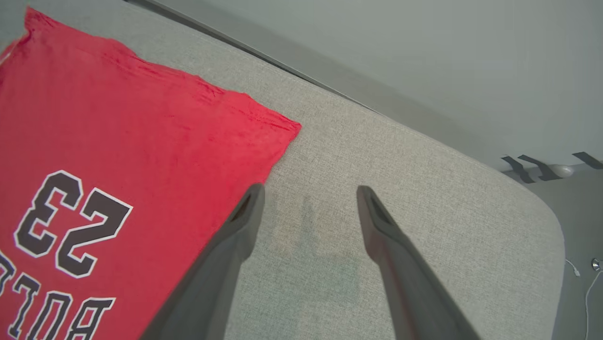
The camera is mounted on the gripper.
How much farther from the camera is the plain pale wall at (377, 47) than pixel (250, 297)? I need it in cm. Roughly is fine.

17

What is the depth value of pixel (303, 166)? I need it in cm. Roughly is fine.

25

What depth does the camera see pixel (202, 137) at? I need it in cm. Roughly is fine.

24

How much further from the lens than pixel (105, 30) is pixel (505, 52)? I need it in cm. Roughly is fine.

4

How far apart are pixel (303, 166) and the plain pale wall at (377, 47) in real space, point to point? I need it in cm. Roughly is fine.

28

